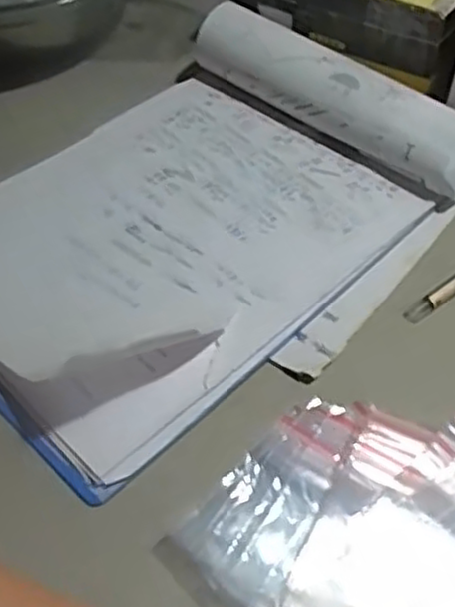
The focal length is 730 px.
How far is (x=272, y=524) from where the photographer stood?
13.17 inches

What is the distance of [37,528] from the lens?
342 millimetres

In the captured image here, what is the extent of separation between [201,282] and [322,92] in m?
0.167

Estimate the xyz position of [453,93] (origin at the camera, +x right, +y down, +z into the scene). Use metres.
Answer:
(0.157, -0.146, 0.500)

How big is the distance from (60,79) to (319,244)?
302 mm

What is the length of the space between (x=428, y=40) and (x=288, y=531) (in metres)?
0.357

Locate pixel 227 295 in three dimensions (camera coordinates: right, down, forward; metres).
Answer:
(0.001, -0.005, 0.423)

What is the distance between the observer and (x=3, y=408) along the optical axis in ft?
1.247

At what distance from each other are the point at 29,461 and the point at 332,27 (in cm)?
38.7

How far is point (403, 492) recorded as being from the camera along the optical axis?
337 mm

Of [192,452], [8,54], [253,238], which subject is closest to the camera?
[192,452]

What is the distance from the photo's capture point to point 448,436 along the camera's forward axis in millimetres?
355

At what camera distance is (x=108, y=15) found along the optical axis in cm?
60.6

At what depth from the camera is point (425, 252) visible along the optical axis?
449 mm

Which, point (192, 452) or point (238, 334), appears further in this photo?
point (238, 334)

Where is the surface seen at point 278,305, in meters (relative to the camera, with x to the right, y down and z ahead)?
(0.030, 0.001, 0.420)

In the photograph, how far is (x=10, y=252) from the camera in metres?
0.461

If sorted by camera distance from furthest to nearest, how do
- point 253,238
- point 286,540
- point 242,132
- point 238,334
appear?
point 242,132 → point 253,238 → point 238,334 → point 286,540

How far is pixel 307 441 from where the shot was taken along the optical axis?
364mm

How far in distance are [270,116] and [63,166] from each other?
0.153m

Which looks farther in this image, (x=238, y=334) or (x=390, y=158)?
(x=390, y=158)

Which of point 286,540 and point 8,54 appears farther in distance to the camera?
point 8,54

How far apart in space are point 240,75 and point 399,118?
0.133 meters
